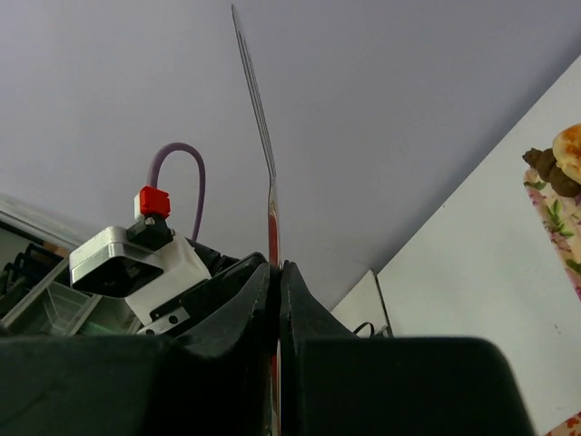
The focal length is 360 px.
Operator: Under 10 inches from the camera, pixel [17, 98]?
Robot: No.
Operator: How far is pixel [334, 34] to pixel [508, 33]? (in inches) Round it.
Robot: I get 12 inches.
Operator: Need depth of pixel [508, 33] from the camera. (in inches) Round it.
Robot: 24 inches, roughly.
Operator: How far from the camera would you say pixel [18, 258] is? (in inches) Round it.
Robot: Looks like 97 inches.
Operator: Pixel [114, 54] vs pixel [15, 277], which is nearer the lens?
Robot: Pixel [114, 54], it seems.
